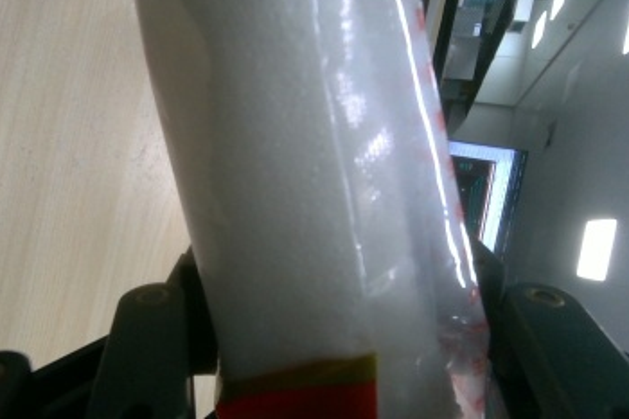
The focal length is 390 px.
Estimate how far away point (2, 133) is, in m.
0.174
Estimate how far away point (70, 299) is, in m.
0.231
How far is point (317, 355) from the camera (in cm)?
7.1
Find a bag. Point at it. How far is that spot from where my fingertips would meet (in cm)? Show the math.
Where the fingertips would meet: at (317, 233), depth ≈ 11.2 cm
Bag: at (311, 184), depth ≈ 6.7 cm
Forward = object depth − fingertip depth = 6.7 − 11.2 = -4.5 cm
Right of the fingertips ≈ -0.5 cm
Down from the fingertips ≈ -1.2 cm
Total distance = √(forward² + right² + down²) = √((-4.5)² + (-0.5)² + (-1.2)²) = 4.7 cm
